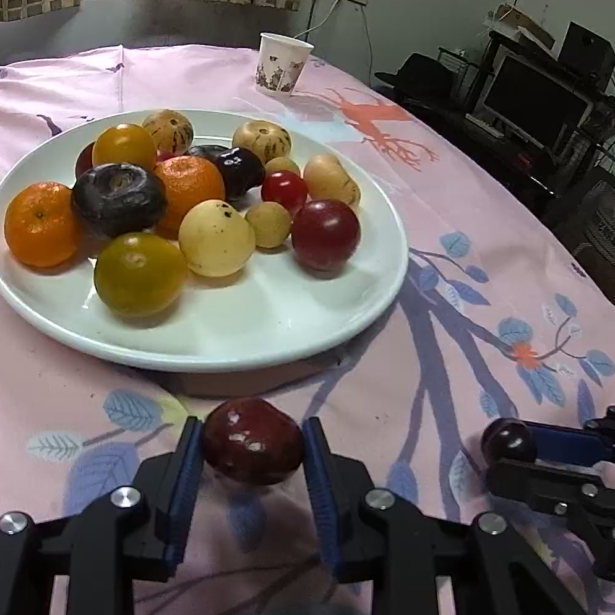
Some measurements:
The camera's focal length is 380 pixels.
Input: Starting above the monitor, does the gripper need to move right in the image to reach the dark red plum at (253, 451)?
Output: No.
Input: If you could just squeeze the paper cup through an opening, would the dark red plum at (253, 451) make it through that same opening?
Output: Yes.
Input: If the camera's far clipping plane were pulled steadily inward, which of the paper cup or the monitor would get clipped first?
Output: The monitor.
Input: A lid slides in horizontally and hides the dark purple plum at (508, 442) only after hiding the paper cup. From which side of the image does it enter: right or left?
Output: Left.
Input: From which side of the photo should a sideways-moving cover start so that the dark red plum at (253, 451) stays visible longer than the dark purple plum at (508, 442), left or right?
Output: Right.
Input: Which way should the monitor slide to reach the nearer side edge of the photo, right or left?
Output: Right.
